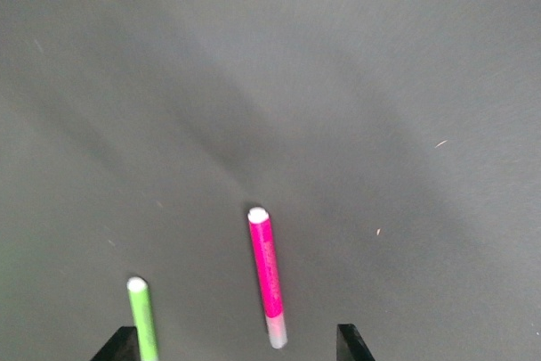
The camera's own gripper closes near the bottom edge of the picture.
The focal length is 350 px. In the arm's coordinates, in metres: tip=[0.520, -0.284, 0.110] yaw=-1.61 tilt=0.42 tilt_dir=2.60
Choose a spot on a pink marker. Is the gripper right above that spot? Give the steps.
Pink marker: pixel (259, 218)
Going straight down, the gripper lands at: (278, 232)
Offset right in the image ≈ -0.012 m
Offset up in the image ≈ 0.016 m
Image right, in the arm's axes = (cos(yaw), sin(yaw)) = (cos(-1.61), sin(-1.61)) = (-0.039, -0.999)
Image up, in the arm's axes = (-sin(yaw), cos(yaw)) = (0.999, -0.039)
Move = offset right * image right + offset up * image up = -0.012 * (-0.039, -0.999) + 0.016 * (0.999, -0.039) = (0.016, 0.011) m
Target = tip + move = (0.520, -0.284) + (0.016, 0.011) = (0.536, -0.273) m
Distance to move = sqrt(0.016^2 + 0.011^2) = 0.019 m
Lined up (within 0.02 m)? 0.019 < 0.02, so yes
